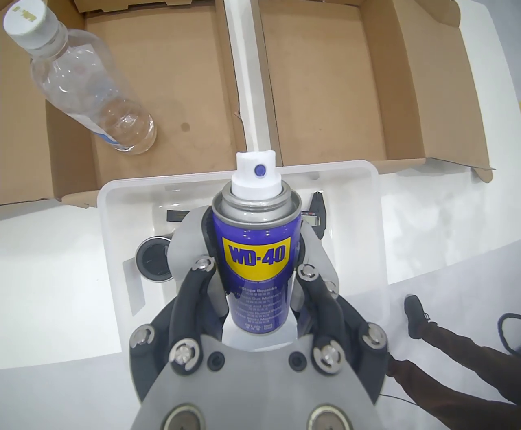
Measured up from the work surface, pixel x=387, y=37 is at 0.041 m.
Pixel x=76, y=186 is 0.037 m above the work surface.
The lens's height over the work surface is 0.294 m.
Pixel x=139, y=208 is 0.000 m above the work surface.
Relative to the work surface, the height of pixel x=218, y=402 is 0.243 m.
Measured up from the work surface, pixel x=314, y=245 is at 0.189 m.
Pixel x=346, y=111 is 0.000 m above the work surface.
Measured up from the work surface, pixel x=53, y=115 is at 0.055 m.
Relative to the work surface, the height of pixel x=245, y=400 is 0.243 m.
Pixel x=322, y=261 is 0.198 m above the work surface.
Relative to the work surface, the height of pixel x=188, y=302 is 0.213 m.
